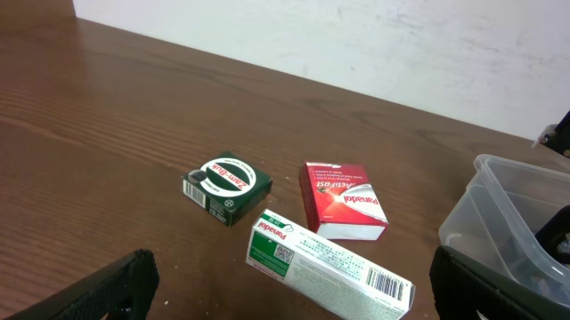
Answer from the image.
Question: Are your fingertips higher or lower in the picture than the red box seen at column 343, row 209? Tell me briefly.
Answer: The fingertips are lower in the picture.

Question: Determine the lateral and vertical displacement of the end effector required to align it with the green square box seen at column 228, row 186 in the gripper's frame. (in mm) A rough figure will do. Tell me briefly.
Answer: Move 57 millimetres to the left and 73 millimetres down.

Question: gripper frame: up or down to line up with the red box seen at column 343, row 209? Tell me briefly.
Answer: It's down.

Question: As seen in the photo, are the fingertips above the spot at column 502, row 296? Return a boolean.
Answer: True.

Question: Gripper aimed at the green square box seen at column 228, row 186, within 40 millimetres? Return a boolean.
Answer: false

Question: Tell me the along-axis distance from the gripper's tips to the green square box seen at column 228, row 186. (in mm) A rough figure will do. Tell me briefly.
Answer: The green square box seen at column 228, row 186: 169 millimetres.

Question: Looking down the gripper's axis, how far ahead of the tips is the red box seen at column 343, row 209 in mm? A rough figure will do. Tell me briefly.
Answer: The red box seen at column 343, row 209: 161 millimetres.

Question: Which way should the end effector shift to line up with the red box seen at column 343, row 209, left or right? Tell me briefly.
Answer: Right, judging by the image.

